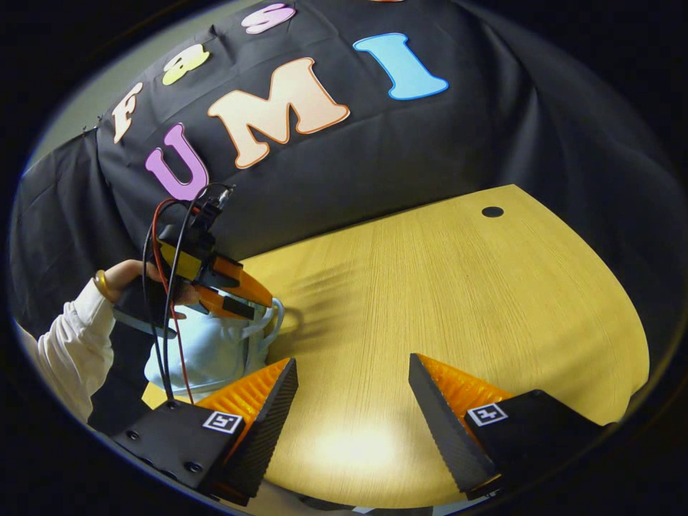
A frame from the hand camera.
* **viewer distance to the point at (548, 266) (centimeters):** 30.2
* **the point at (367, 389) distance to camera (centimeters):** 28.2
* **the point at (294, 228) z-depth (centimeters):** 77.8
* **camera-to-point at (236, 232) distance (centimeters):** 81.5
